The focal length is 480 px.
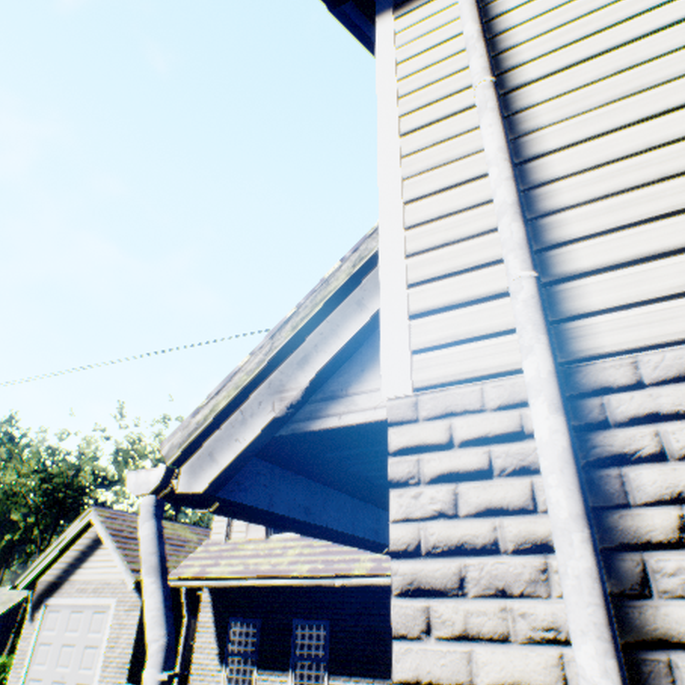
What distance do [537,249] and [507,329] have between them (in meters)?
0.37

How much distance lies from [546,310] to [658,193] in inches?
23.7

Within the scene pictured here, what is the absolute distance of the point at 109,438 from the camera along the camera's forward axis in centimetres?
4873

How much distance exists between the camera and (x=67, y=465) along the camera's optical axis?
35009 millimetres

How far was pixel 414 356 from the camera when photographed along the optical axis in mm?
1970

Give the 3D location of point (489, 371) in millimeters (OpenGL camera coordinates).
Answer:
(548, -108, -1784)

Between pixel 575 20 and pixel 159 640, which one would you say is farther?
pixel 575 20

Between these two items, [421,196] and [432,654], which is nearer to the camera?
[432,654]

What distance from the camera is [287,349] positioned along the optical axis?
240 cm

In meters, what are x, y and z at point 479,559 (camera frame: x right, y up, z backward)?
(0.43, -0.68, -1.53)

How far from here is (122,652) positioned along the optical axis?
46.3ft

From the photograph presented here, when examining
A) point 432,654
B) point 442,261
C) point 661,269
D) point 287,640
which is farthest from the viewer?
point 287,640

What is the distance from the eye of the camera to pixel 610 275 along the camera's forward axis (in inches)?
67.8

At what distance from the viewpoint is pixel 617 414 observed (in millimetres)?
1515

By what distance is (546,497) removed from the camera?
4.65 ft

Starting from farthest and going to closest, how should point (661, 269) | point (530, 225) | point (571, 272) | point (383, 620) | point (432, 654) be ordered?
point (383, 620) → point (530, 225) → point (571, 272) → point (661, 269) → point (432, 654)

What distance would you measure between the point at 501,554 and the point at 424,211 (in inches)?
59.6

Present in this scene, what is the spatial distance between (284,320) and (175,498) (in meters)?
1.06

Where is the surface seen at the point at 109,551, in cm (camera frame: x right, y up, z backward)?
(-761, -683, -1609)

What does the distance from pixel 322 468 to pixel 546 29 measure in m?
2.69

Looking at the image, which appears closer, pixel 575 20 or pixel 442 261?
pixel 442 261

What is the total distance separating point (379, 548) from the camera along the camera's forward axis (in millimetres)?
4376

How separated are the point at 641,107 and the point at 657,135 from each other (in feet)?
0.57
